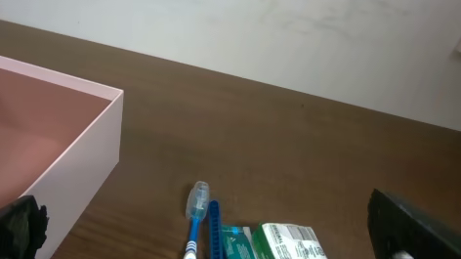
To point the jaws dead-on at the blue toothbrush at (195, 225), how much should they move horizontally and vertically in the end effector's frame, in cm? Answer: right by 0.2; down by 16.2
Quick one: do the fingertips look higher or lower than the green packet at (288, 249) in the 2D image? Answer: higher
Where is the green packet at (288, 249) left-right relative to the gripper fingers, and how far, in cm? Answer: right by 7.8
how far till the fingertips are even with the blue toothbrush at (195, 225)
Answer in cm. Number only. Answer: 14.9
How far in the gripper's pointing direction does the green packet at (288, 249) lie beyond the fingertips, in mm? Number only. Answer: 112
